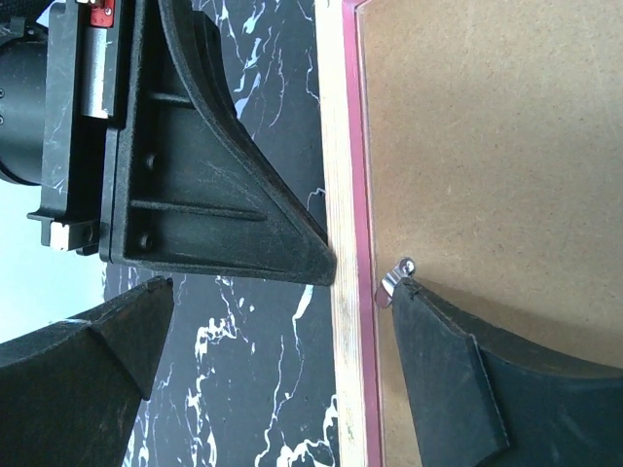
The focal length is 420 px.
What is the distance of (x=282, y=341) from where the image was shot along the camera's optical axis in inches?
8.89

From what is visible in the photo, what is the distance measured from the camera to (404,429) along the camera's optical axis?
6.06 inches

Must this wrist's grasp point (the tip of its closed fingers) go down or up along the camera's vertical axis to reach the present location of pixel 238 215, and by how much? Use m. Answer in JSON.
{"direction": "up", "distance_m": 0.026}

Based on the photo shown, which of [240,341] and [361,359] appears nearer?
[361,359]

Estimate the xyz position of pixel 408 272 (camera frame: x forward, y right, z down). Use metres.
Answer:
(0.151, 0.034, 0.014)

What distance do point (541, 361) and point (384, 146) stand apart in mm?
100

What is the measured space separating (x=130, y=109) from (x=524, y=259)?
13.3 cm

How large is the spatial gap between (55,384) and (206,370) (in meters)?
0.228

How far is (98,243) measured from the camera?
14.9 centimetres

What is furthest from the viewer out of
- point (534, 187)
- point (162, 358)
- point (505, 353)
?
point (162, 358)

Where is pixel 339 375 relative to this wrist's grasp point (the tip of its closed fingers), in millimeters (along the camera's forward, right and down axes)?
(18, 22, 37)

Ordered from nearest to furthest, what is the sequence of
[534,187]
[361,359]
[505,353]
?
[505,353]
[534,187]
[361,359]

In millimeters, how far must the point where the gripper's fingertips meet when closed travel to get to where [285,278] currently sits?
14

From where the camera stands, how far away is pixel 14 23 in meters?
0.167

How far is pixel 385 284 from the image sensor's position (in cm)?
15.8

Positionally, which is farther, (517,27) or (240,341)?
(240,341)

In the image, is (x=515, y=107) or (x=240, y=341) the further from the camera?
(x=240, y=341)

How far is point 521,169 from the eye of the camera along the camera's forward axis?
12.2 centimetres

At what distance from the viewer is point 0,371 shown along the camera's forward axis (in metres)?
0.064

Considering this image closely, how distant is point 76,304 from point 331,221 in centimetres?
43.8

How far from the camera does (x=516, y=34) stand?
12.2cm

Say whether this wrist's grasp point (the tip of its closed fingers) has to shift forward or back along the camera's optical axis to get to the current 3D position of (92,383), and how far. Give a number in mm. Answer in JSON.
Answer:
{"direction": "back", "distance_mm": 59}

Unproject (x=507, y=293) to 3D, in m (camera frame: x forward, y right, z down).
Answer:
(0.126, 0.058, 0.018)

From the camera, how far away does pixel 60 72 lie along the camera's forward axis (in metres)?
0.132

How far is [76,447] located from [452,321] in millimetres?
86

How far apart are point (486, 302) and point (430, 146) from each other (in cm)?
5.4

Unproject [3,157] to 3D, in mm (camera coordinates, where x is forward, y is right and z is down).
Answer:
(155, -116, -29)
